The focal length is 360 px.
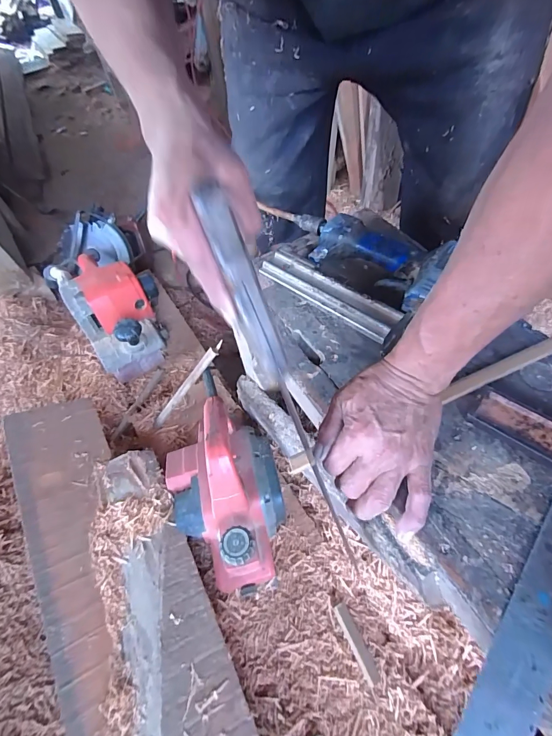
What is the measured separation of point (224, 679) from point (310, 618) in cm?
12.3

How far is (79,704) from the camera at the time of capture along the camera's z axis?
0.368 meters

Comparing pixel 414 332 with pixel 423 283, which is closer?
pixel 414 332

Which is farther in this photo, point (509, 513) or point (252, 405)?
point (252, 405)

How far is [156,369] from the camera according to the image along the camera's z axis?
801 mm

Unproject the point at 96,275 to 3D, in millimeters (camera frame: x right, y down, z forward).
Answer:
(-369, -190, 740)

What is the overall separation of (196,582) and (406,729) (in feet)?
0.917

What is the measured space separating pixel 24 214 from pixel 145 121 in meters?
1.652

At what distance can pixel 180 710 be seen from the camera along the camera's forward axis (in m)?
0.359

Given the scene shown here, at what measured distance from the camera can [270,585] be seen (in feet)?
1.577

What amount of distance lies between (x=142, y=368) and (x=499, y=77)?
2.420ft

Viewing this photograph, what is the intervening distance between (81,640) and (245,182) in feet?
1.642

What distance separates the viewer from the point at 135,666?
1.275ft

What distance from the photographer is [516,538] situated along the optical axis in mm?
283

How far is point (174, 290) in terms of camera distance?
1.055m

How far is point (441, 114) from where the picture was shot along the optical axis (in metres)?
0.473

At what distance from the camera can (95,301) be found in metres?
0.708

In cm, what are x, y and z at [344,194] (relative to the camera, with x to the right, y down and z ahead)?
(24.4, -62.0, 128.5)

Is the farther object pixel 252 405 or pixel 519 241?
pixel 252 405

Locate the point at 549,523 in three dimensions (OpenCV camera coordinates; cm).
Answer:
(21.7, 12.3, 28.6)

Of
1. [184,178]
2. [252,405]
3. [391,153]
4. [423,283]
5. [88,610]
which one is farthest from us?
[391,153]

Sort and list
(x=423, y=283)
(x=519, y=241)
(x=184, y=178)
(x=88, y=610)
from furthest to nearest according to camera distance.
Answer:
(x=88, y=610) → (x=423, y=283) → (x=184, y=178) → (x=519, y=241)

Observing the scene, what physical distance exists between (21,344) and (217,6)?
801mm
